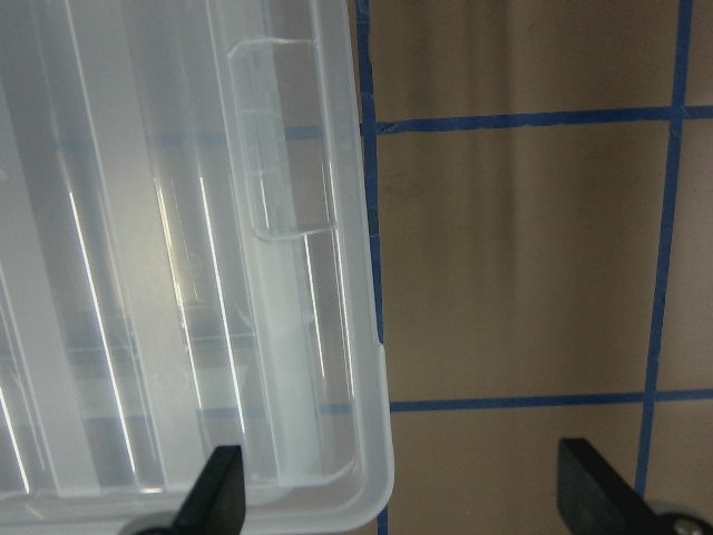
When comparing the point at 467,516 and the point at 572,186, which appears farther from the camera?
the point at 467,516

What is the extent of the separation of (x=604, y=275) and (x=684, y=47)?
0.18 m

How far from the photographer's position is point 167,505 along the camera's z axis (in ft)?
1.02

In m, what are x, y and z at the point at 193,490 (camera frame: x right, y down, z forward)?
(-0.039, 0.052, 0.121)

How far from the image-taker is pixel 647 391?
1.494 feet

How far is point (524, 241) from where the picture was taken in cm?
42.4

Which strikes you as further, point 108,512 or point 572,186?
point 572,186

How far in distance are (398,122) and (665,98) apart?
8.07 inches

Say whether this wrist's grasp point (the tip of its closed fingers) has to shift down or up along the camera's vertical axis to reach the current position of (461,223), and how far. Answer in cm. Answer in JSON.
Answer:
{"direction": "up", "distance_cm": 9.3}

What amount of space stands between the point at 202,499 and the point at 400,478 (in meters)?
0.40

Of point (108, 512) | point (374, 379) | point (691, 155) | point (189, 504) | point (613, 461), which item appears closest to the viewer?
point (189, 504)

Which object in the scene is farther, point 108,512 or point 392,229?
point 392,229

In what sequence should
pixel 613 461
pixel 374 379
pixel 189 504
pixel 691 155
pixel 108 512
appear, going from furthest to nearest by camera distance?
pixel 613 461, pixel 691 155, pixel 108 512, pixel 374 379, pixel 189 504

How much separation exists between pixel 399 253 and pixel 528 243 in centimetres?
10.6

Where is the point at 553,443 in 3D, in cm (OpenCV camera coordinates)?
(17.6, 15.9, 47.0)

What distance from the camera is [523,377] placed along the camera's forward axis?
45.4 cm

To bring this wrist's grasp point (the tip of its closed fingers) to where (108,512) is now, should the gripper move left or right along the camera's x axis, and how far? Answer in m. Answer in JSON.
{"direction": "left", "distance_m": 0.155}

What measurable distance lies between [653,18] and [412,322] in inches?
11.61

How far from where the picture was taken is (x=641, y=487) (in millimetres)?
480

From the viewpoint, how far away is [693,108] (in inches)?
15.60

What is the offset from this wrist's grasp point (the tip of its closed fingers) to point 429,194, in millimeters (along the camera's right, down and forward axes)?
(45, -116, 256)

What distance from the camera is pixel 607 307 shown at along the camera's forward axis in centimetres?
43.7

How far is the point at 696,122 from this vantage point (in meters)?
0.40

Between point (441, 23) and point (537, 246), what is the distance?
7.44 inches

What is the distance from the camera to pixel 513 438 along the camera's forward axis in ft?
1.54

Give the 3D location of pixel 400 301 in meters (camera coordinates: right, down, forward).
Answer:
(0.035, 0.029, 0.438)

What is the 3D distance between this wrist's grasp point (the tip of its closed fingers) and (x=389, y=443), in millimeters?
123
